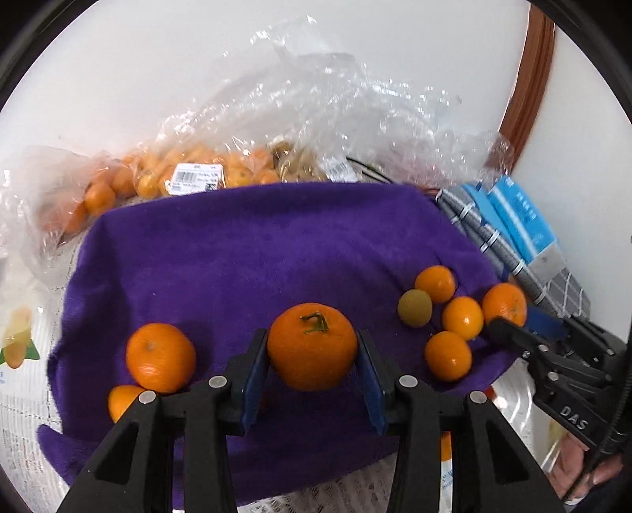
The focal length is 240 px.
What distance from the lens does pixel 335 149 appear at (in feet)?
0.854

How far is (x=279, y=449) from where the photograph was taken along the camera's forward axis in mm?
106

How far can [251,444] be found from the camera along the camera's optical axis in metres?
0.105

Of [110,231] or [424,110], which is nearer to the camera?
[110,231]

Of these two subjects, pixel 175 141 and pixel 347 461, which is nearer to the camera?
pixel 347 461

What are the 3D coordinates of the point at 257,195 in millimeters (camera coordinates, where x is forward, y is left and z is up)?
(200, 47, 68)

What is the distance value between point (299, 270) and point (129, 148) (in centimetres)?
28.7

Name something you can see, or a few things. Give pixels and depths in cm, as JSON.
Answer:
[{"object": "purple cloth", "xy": [252, 253], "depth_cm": 19.1}, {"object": "green stem", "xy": [320, 323], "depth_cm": 10.1}]

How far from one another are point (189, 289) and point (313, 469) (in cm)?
13.9

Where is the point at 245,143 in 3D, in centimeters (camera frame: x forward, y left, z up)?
(24.2, 7.7, 15.0)

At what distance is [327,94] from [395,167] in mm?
134

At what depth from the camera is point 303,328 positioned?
0.100 m

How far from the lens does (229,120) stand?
0.783ft

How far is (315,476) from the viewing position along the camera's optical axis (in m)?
0.076

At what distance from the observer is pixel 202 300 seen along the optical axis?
0.509 feet

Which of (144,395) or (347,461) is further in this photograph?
(347,461)

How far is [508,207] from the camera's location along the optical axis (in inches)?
10.51

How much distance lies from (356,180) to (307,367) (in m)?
0.217
